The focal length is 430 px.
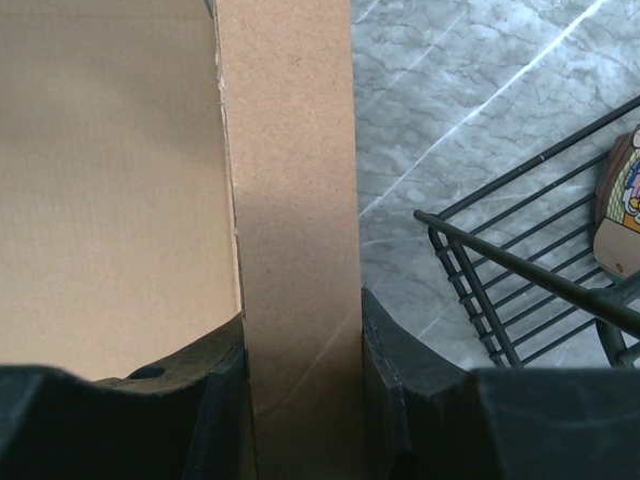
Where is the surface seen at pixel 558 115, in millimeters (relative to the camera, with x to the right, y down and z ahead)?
(129, -67, 225)

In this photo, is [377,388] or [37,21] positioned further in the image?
[37,21]

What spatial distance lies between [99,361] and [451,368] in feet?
0.71

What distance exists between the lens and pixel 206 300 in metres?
0.24

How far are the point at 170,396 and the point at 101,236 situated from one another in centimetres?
20.1

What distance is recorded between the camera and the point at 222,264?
9.24 inches

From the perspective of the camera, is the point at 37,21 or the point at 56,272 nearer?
the point at 37,21

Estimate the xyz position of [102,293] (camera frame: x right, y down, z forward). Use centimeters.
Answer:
(-11.7, 2.9, 23.1)

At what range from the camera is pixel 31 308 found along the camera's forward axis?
0.23 m

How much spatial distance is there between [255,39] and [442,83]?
151 millimetres

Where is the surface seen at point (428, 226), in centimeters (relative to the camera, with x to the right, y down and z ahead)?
(5.9, -0.7, 23.0)

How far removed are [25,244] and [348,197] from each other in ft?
0.65

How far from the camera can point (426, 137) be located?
0.22 meters

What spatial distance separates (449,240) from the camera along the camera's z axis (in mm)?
196

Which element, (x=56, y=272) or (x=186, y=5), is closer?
(x=186, y=5)

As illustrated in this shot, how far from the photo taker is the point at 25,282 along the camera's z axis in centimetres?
22.4

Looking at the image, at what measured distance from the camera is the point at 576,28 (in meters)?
0.22

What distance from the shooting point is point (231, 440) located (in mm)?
80

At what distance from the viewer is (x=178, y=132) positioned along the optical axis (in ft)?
0.73

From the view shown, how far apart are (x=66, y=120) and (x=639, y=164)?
273mm

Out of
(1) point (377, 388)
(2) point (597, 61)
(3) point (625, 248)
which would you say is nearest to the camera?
(1) point (377, 388)

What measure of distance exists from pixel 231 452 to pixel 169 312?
168 mm

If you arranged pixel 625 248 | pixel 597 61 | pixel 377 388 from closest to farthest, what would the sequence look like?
1. pixel 377 388
2. pixel 625 248
3. pixel 597 61
